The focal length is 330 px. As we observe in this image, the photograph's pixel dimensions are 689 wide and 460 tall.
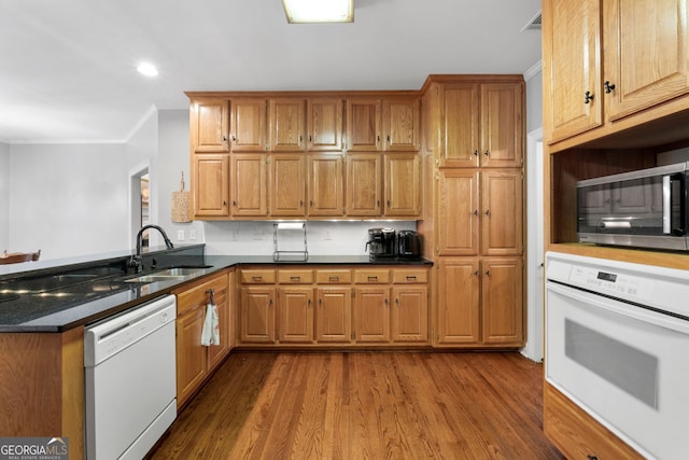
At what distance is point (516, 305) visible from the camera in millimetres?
3096

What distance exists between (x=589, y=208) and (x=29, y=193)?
736cm

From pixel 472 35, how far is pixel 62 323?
2.89 meters

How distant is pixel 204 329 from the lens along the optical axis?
2.37 m

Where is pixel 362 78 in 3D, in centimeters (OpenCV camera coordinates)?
(16, -141, 310)

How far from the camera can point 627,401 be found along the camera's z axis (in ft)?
4.03

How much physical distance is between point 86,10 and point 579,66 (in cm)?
287

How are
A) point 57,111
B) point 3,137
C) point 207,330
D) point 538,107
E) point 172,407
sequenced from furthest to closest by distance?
point 3,137
point 57,111
point 538,107
point 207,330
point 172,407

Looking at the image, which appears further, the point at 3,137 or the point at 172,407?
the point at 3,137

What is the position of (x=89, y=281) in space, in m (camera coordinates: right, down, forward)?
(-1.58, 0.32, 2.08)

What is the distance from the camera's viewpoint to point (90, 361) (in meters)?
1.29

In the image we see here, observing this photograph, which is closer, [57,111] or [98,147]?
[57,111]

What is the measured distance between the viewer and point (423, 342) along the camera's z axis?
3.16 meters

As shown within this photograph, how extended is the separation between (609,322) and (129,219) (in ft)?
19.4

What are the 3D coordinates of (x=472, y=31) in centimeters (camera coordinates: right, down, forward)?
(91, -142, 239)

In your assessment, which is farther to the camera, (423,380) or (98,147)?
(98,147)

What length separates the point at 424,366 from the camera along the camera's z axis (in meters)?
2.89

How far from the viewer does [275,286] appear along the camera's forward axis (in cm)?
322

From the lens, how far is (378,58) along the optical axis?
274 centimetres

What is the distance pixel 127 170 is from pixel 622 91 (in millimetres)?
6167

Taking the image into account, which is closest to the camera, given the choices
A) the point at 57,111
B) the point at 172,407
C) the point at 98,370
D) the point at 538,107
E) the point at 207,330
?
the point at 98,370

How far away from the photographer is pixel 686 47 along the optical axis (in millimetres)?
1048

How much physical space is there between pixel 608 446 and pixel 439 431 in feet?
2.90
